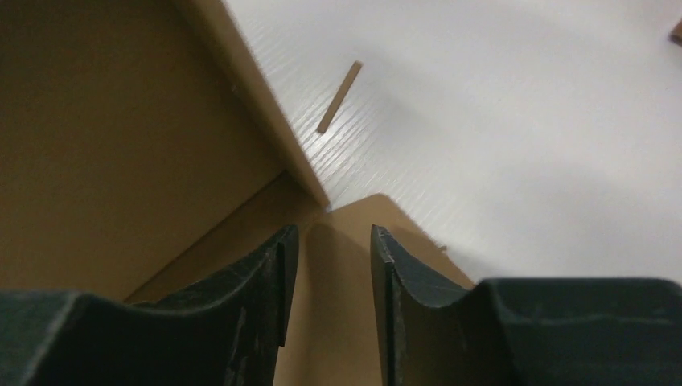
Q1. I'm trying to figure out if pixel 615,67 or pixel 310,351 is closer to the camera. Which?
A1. Pixel 310,351, I think.

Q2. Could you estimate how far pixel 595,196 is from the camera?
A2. About 6.5 inches.

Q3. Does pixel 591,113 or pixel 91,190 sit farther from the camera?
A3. Pixel 591,113 is further.

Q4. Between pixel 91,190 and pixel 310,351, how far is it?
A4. Straight line: 4.1 inches.

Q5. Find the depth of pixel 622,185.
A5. Roughly 6.5 inches from the viewpoint.

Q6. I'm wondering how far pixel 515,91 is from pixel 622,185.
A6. ~2.7 inches

